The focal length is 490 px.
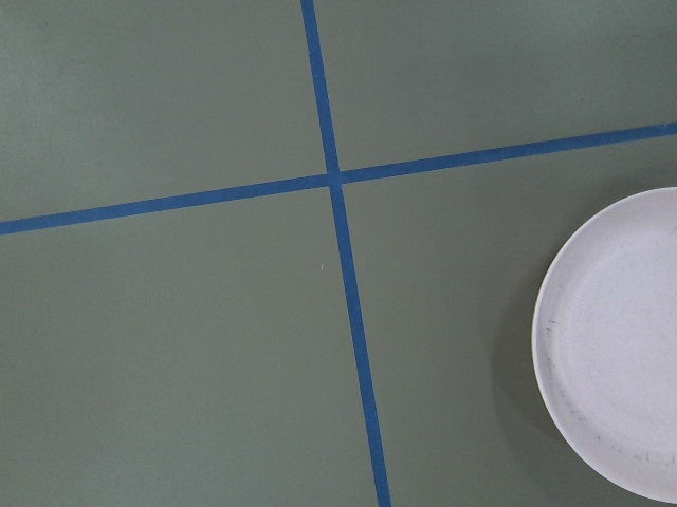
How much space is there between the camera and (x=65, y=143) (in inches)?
15.02

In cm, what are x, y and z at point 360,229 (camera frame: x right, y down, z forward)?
(1.6, -2.1, 38.2)

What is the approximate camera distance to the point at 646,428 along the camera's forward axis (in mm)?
370

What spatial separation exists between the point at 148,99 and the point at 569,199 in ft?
1.11

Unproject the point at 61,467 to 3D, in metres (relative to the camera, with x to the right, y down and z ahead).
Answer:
(-0.210, 0.160, 0.371)

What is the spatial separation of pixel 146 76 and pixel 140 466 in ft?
0.99

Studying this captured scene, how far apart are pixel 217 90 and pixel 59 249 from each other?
6.82 inches

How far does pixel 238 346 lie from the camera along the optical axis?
37.7 cm

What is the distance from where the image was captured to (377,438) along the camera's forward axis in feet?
1.23

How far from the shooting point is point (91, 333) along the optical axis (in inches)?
14.78

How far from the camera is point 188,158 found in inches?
15.06

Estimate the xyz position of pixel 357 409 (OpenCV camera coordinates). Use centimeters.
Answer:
(1.4, 11.7, 37.6)

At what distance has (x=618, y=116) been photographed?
390 mm

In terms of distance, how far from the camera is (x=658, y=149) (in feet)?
1.28

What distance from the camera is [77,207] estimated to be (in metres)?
0.38

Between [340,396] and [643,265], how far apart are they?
0.835 feet

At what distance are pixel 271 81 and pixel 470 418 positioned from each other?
30.4cm

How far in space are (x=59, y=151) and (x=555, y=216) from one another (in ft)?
1.28
